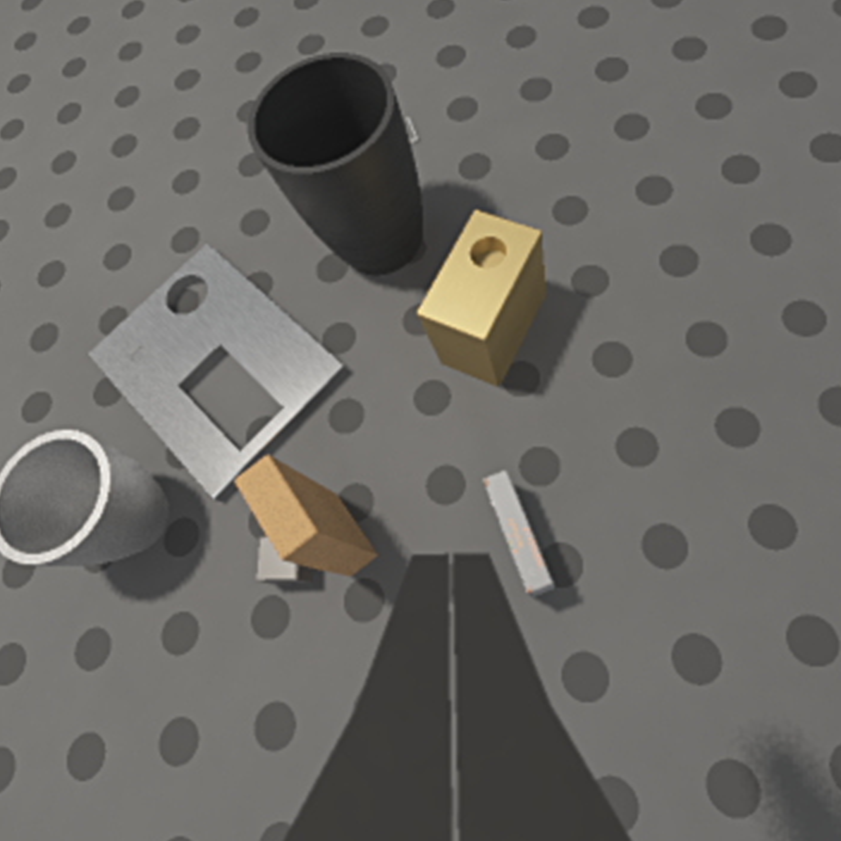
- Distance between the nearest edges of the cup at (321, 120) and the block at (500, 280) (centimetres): 4.5
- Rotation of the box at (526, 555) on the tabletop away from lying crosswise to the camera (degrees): 71
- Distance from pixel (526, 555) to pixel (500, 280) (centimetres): 14.4
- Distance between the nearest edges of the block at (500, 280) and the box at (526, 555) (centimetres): 6.1
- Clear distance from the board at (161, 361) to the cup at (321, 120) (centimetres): 5.2
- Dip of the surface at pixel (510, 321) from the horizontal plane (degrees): 90
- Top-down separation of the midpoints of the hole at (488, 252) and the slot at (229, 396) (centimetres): 18.5
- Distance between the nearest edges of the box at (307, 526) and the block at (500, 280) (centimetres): 10.4
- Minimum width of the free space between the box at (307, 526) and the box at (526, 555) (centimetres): 7.4
